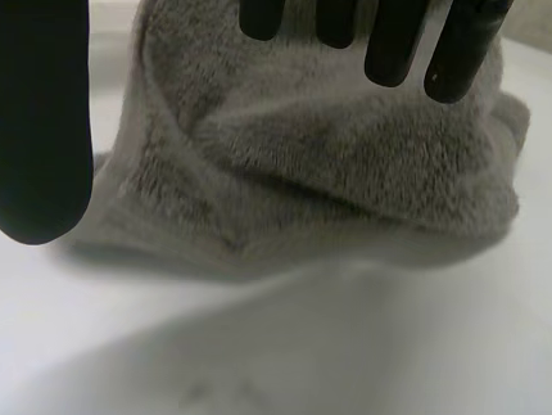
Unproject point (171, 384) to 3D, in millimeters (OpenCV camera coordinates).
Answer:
(-41, 70, 203)

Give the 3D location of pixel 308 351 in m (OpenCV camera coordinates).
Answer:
(0.014, 0.062, 0.223)

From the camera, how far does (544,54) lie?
67.8 cm

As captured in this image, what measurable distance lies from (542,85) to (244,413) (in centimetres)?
51.4

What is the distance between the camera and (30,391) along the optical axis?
193 millimetres

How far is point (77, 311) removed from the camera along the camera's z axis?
0.734 ft

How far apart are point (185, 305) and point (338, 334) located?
0.230ft

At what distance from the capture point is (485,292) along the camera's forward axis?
0.264 m

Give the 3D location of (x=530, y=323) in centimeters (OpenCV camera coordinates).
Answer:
(12.3, 5.5, 25.2)

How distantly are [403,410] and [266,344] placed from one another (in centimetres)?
6.1

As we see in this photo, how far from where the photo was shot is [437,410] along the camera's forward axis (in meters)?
0.210

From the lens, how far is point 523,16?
2.309ft

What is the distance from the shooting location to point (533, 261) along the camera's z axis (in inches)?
11.34

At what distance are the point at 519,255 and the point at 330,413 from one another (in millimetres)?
154

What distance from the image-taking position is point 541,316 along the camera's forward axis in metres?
0.256

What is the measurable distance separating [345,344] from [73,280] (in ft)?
0.420

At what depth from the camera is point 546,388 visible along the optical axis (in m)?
0.224
